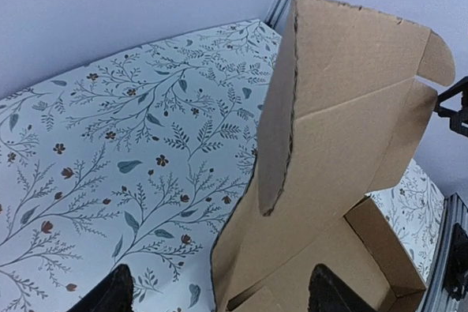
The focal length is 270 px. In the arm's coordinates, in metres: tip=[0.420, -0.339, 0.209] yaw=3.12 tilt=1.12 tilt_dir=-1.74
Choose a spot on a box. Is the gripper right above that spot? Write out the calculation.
Box: at (346, 112)
Where the gripper would land: (163, 304)
Offset right in the image ~ 0.078 m
Offset up in the image ~ 0.097 m
Image right, in the arm's axes = (cos(yaw), sin(yaw)) = (cos(3.12), sin(3.12)) = (-1.000, 0.022)
Image up, in the arm's axes = (-sin(yaw), cos(yaw)) = (-0.022, -1.000)
Move = offset right * image right + offset up * image up = 0.078 * (-1.000, 0.022) + 0.097 * (-0.022, -1.000) = (-0.080, -0.095) m
Target = tip + move = (0.420, -0.339) + (-0.080, -0.095) = (0.340, -0.434) m
Distance to move = sqrt((-0.080)**2 + (-0.095)**2) = 0.124 m
Lined up (within 0.02 m)? 0.124 >= 0.02, so no
